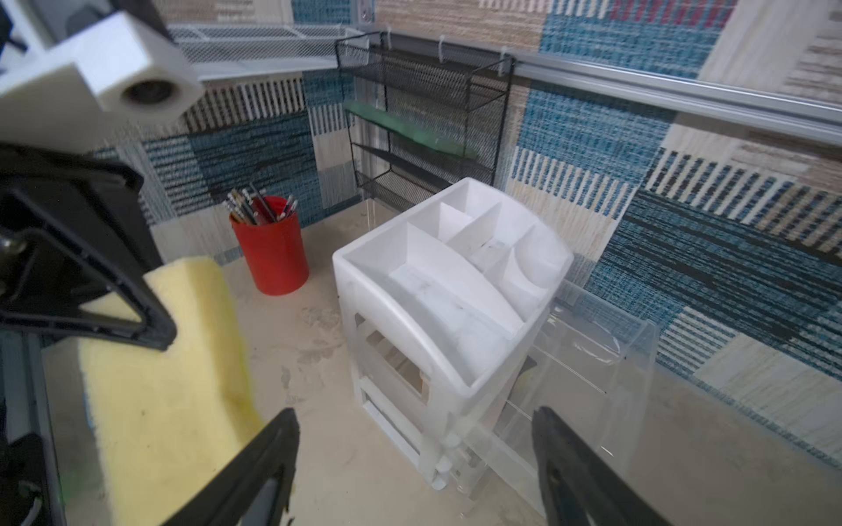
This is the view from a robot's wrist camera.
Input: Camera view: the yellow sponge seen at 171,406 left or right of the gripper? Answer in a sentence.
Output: Aligning the TCP with the yellow sponge seen at 171,406 requires a shift to the left.
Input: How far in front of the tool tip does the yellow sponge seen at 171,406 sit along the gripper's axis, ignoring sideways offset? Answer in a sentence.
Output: Along the gripper's pointing direction, the yellow sponge seen at 171,406 lies ahead of the fingertips by 3.4 cm.
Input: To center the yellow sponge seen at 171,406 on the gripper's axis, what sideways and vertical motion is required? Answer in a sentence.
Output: The in-plane displacement from the gripper axis to the yellow sponge seen at 171,406 amounts to 11.8 cm to the left and 3.4 cm down.
